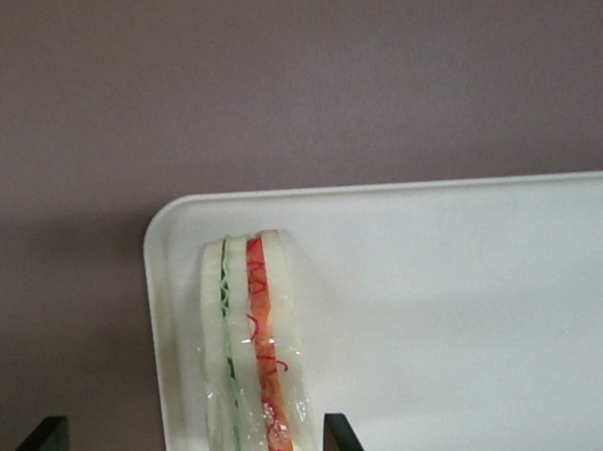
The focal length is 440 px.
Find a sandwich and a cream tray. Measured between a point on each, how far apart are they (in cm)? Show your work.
Sandwich: pixel (254, 368), depth ≈ 22.4 cm
Cream tray: pixel (461, 311), depth ≈ 29.1 cm
Offset in the image plane ≈ 13.7 cm
Depth offset = 29.1 - 22.4 = 6.7 cm
Distance = √(offset in the image plane² + depth offset²) = √(13.7² + 6.7²) = 15.3 cm
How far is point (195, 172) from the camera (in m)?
0.274
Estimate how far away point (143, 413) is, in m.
0.301
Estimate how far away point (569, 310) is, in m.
0.292
